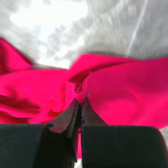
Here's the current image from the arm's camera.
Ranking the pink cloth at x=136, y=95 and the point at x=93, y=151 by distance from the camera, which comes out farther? pink cloth at x=136, y=95
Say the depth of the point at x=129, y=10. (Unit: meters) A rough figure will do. 0.15
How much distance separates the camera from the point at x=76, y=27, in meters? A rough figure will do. 0.16
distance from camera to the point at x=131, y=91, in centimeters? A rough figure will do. 17
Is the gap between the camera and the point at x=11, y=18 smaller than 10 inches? yes
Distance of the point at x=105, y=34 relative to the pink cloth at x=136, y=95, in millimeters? 83
